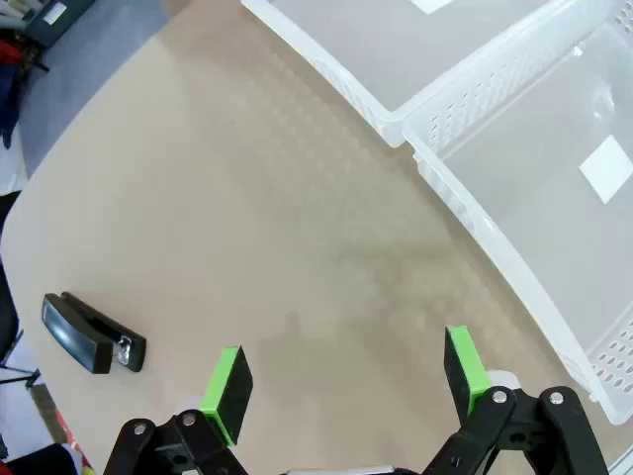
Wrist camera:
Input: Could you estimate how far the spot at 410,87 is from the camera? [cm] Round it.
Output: Approx. 25cm
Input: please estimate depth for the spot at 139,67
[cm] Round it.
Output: Approx. 31cm
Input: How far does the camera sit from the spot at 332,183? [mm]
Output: Approx. 256mm
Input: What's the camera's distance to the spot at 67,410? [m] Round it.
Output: Approx. 0.29m
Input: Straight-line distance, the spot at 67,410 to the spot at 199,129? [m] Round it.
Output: Approx. 0.33m
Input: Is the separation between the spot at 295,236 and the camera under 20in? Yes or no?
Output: Yes
